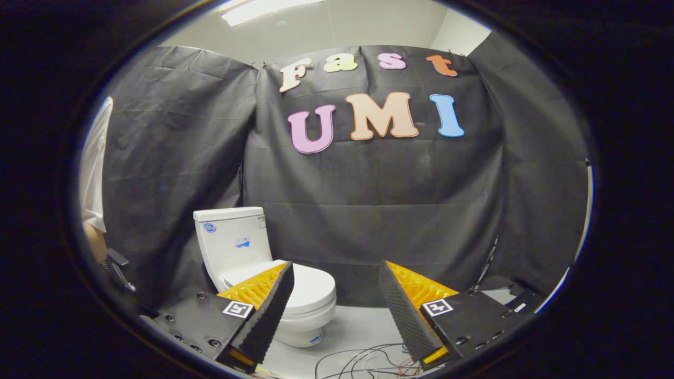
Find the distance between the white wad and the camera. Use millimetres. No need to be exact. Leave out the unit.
Not in the image
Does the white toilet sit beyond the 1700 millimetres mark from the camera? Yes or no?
No
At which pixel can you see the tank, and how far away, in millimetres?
(232, 237), 643 millimetres
